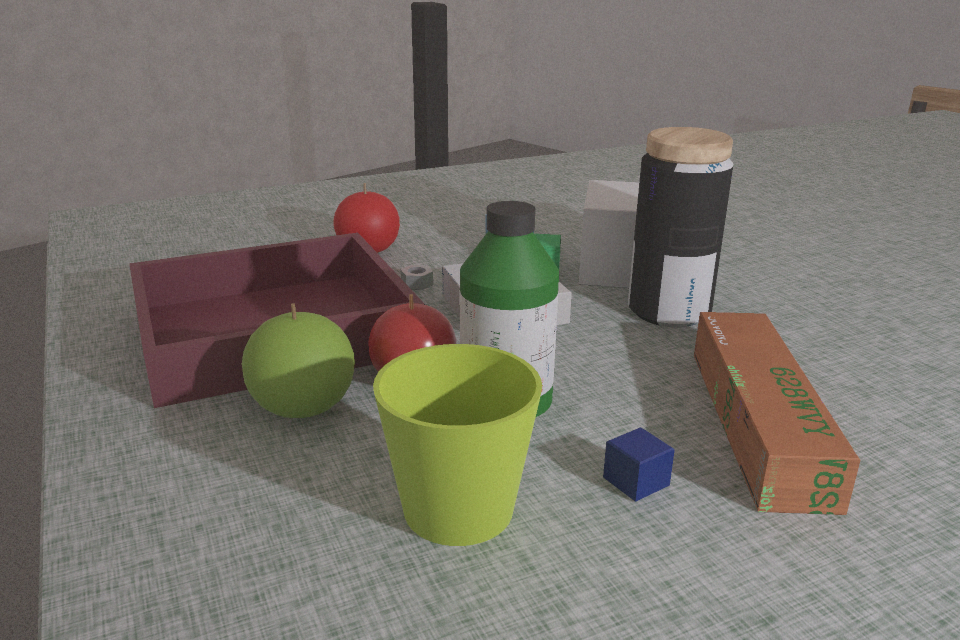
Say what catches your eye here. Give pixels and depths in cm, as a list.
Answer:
- nut [417, 276]: 70.9 cm
- jar [679, 224]: 60.7 cm

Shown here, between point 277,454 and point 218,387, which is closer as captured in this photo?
point 277,454

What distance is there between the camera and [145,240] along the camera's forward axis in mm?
824

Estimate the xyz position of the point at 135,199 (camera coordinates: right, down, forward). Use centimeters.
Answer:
(-148.3, -51.9, 345.8)

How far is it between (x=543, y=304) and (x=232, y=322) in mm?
282

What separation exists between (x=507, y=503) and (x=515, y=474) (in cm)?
1.9

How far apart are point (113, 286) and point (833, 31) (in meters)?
3.473

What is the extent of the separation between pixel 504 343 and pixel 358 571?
0.544 feet

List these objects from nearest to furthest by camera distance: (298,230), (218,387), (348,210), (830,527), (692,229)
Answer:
(830,527)
(218,387)
(692,229)
(348,210)
(298,230)

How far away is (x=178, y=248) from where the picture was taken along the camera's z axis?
80.4cm

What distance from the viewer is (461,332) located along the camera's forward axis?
0.519 meters

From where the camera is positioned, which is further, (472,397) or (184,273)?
(184,273)

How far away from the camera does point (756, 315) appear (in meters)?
0.583

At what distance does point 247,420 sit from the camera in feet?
1.710

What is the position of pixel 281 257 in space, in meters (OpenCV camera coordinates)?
(-0.173, -0.054, 0.699)

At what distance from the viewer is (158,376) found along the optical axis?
1.725 feet

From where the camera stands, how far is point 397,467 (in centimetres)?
40.5

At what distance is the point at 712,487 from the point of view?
461 mm
